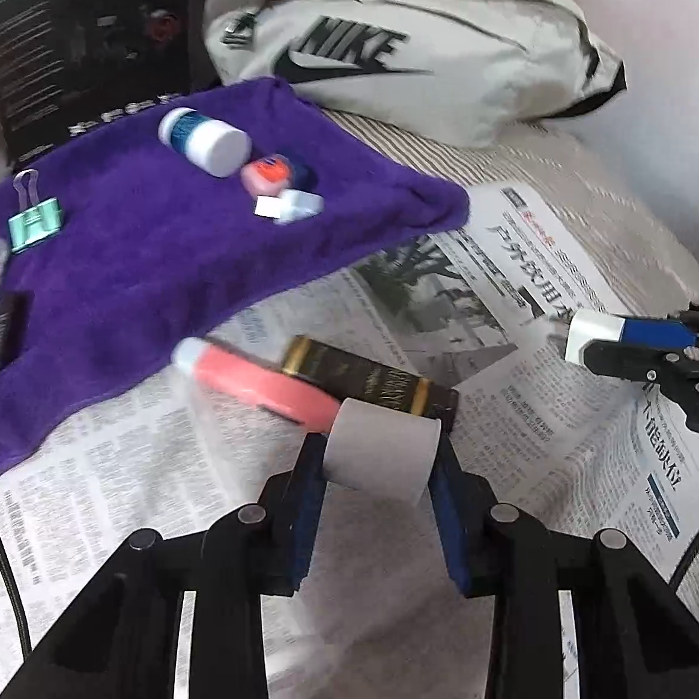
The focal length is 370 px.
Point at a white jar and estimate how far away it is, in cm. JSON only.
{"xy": [205, 141], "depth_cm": 19.0}
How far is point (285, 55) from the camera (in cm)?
24.4
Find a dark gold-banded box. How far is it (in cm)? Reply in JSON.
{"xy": [370, 384], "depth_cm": 15.5}
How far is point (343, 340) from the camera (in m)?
0.17
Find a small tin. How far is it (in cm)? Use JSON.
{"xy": [271, 171], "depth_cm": 19.8}
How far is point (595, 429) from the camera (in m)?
0.16
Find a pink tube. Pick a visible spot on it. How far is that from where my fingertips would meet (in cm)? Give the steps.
Where the fingertips would meet: pixel (375, 446), depth ≈ 13.1 cm
Pink tube: pixel (256, 381), depth ≈ 14.5 cm
Forward = object depth - fingertip depth = 14.5 - 13.1 = 1.4 cm
Right of the fingertips ≈ -4.9 cm
Down from the fingertips ≈ -2.2 cm
Total distance = √(forward² + right² + down²) = √(1.4² + (-4.9)² + (-2.2)²) = 5.6 cm
